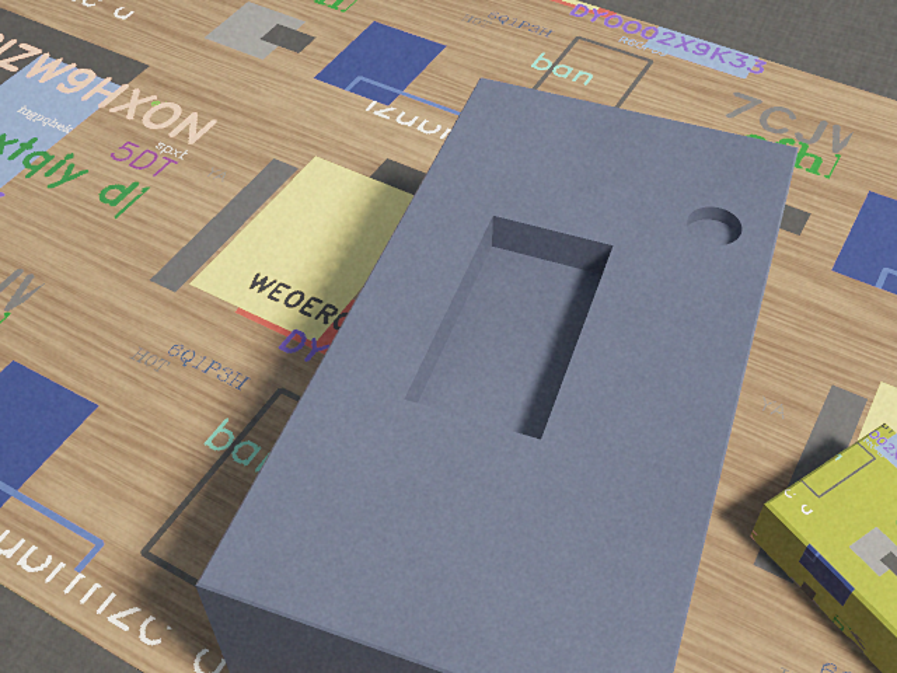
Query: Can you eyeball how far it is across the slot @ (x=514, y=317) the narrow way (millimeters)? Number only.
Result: 30
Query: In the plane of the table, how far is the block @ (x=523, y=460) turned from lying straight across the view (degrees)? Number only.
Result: 70
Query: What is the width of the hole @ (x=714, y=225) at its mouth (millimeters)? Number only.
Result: 13
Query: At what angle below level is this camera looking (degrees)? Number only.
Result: 50
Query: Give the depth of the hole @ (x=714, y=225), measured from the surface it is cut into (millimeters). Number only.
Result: 4
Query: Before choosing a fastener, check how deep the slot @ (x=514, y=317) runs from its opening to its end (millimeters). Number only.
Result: 10
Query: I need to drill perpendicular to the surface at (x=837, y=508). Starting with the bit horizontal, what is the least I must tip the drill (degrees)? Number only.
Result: 90
